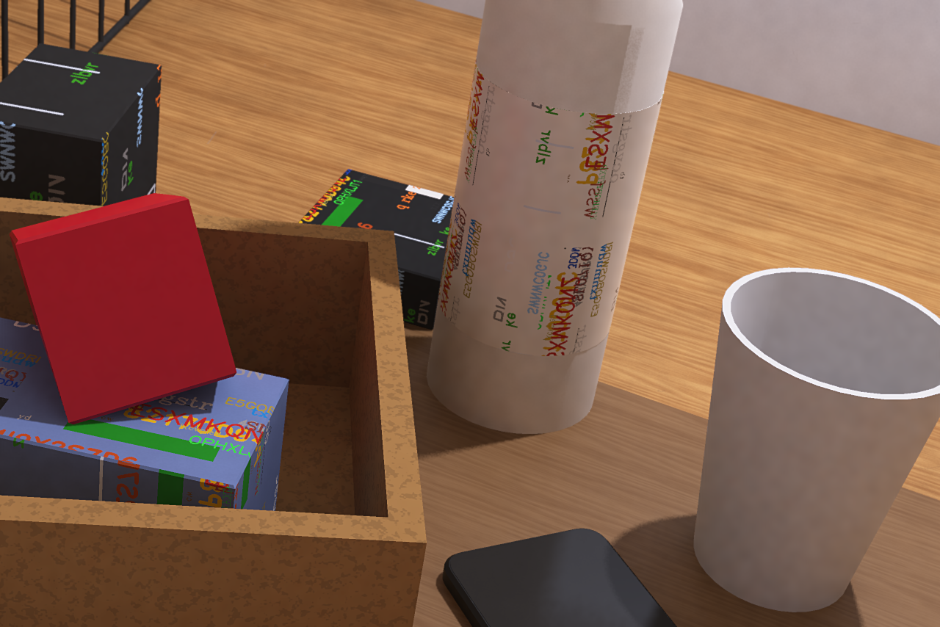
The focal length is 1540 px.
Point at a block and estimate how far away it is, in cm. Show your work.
Pixel: (123, 304)
Opposite edges: (38, 328), (210, 279)
Size in the image = √((210 − 38)² + (328 − 279)²) = 179 px
Actual size ≈ 5.7 cm
Distance = focal length × actual size / size in the image = 1540 × 5.7 / 179 = 49.0 cm
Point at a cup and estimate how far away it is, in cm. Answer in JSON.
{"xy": [807, 437], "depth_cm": 53.3}
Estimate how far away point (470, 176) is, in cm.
61.9
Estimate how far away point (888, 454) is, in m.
0.537
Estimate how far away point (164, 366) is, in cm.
51.1
